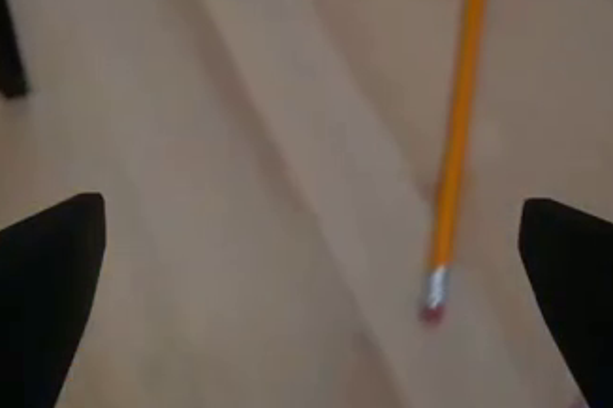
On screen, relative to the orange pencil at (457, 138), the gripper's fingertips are lower.
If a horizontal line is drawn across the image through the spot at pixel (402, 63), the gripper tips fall below it.
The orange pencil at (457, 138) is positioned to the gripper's right.
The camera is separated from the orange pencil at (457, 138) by 264 millimeters.
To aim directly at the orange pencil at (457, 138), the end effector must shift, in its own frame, down.
